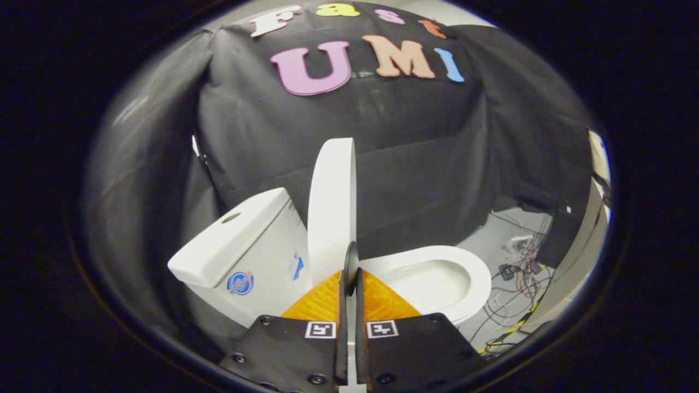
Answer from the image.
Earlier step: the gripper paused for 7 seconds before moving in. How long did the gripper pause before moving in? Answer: 7 seconds
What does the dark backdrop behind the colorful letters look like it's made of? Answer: Black fabric
What depth would a depth sensor at the camera report for the spot at pixel (304, 252)? Answer: 45.5 cm
I need to know which is nearer the camera, the spot at pixel (336, 131) or the tank at (241, 240). Answer: the tank at (241, 240)
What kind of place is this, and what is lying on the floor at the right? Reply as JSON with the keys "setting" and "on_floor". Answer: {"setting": "indoor space with a draped backdrop", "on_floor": "tangled cables"}
Check whether the distance from the camera to the spot at pixel (304, 149) is below 26 cm. (Y/N) Answer: N
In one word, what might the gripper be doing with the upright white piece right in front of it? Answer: Lowering
